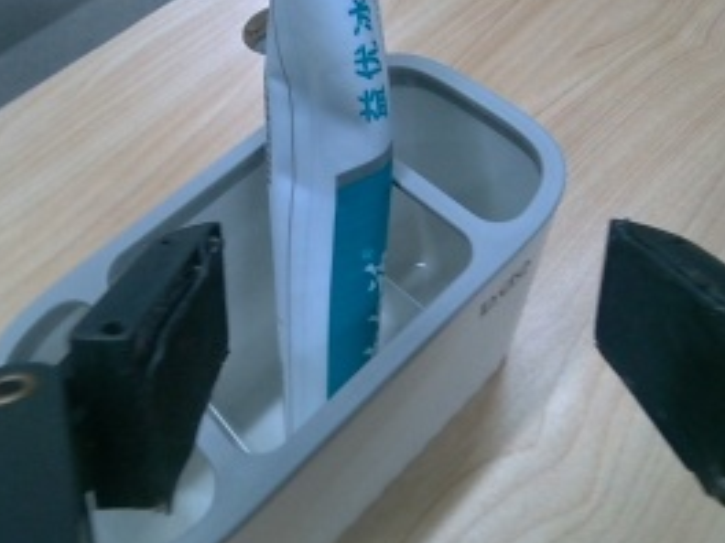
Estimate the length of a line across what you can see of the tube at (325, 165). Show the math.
Actual span ~ 3.1 cm
Edges: (270, 165), (391, 165)
Span in the image = 391 - 270 = 121 px
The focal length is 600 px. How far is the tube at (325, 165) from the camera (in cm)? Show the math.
Distance from the camera = focal length * actual span / span in the image = 600 * 3.1 / 121 = 15.4 cm
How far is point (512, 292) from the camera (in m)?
0.164
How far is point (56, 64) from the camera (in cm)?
133.9
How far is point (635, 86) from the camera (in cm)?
31.1
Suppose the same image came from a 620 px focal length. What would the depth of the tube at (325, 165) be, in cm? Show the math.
Distance from the camera = focal length * actual span / span in the image = 620 * 3.1 / 121 = 15.9 cm
